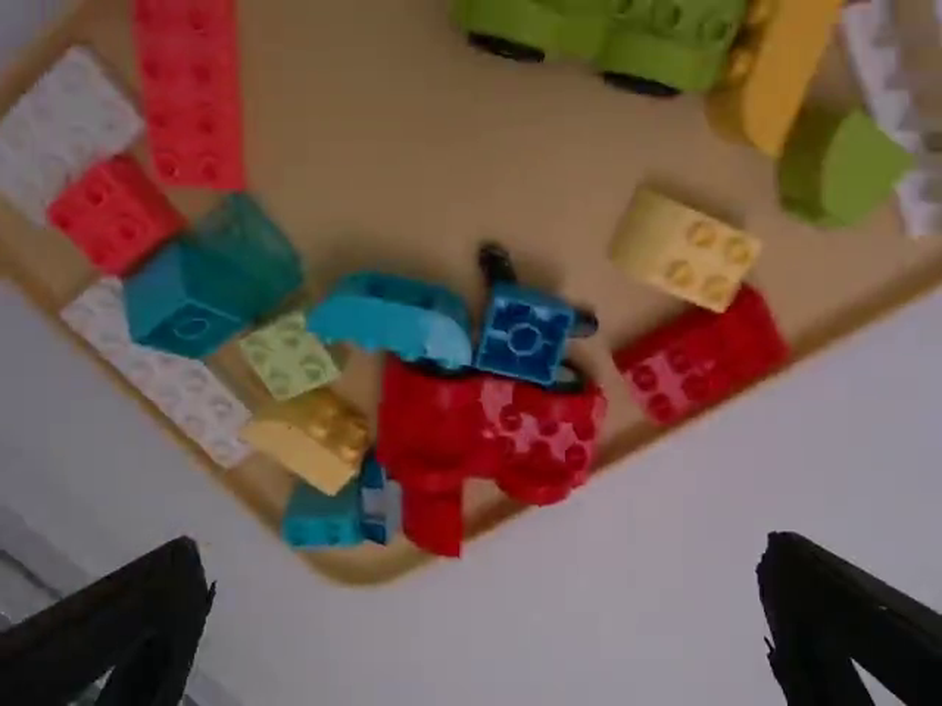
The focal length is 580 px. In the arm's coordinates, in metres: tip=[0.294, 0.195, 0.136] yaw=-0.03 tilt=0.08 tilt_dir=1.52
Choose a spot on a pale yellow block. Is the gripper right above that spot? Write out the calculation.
Pale yellow block: at (688, 247)
Where the gripper would land: (484, 320)
Error right in the image ≈ 0.078 m
Error up in the image ≈ 0.026 m
Image right, in the arm's axes = (cos(yaw), sin(yaw)) = (cos(-0.03), sin(-0.03)) = (1.000, -0.030)
Image up, in the arm's axes = (-sin(yaw), cos(yaw)) = (0.030, 1.000)
Move = error right * image right + error up * image up = 0.078 * (1.000, -0.030) + 0.026 * (0.030, 1.000) = (0.079, 0.024) m
Goal = tip + move = (0.294, 0.195) + (0.079, 0.024) = (0.373, 0.219) m
Length of the move = sqrt(0.079^2 + 0.024^2) = 0.083 m
Lined up (within 0.02 m)? 0.083 >= 0.02, so no
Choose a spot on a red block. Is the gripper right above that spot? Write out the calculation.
Red block: at (702, 358)
Where the gripper would land: (484, 320)
Error right in the image ≈ 0.090 m
Error up in the image ≈ -0.019 m
Image right, in the arm's axes = (cos(yaw), sin(yaw)) = (cos(-0.03), sin(-0.03)) = (1.000, -0.030)
Image up, in the arm's axes = (-sin(yaw), cos(yaw)) = (0.030, 1.000)
Move = error right * image right + error up * image up = 0.090 * (1.000, -0.030) + (-0.019) * (0.030, 1.000) = (0.089, -0.022) m
Goal = tip + move = (0.294, 0.195) + (0.089, -0.022) = (0.383, 0.173) m
Length of the move = sqrt(0.089^2 + (-0.022)^2) = 0.092 m
Lined up (within 0.02 m)? 0.092 >= 0.02, so no
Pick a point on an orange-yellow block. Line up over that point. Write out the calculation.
Orange-yellow block: at (779, 71)
Where the gripper would land: (484, 320)
Error right in the image ≈ 0.094 m
Error up in the image ≈ 0.086 m
Image right, in the arm's axes = (cos(yaw), sin(yaw)) = (cos(-0.03), sin(-0.03)) = (1.000, -0.030)
Image up, in the arm's axes = (-sin(yaw), cos(yaw)) = (0.030, 1.000)
Move = error right * image right + error up * image up = 0.094 * (1.000, -0.030) + 0.086 * (0.030, 1.000) = (0.097, 0.083) m
Goal = tip + move = (0.294, 0.195) + (0.097, 0.083) = (0.391, 0.278) m
Length of the move = sqrt(0.097^2 + 0.083^2) = 0.128 m
Lined up before moving (within 0.02 m)? 0.128 >= 0.02, so no
